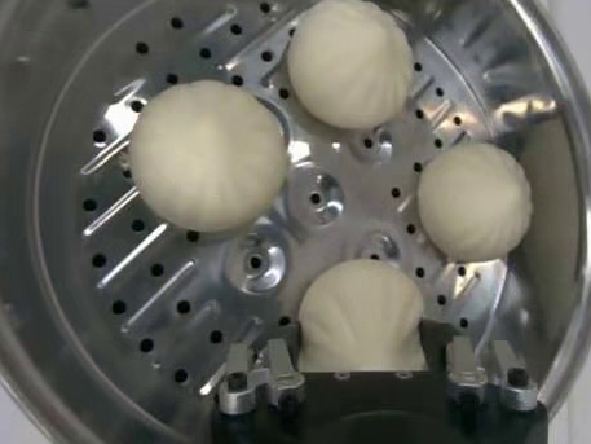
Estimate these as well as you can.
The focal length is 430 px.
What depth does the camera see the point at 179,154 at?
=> roughly 19.3 cm
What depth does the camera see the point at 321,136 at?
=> roughly 26.2 cm
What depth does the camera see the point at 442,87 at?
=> roughly 28.0 cm
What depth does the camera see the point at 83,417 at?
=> roughly 15.8 cm
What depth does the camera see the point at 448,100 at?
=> roughly 27.9 cm
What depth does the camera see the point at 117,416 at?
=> roughly 19.3 cm
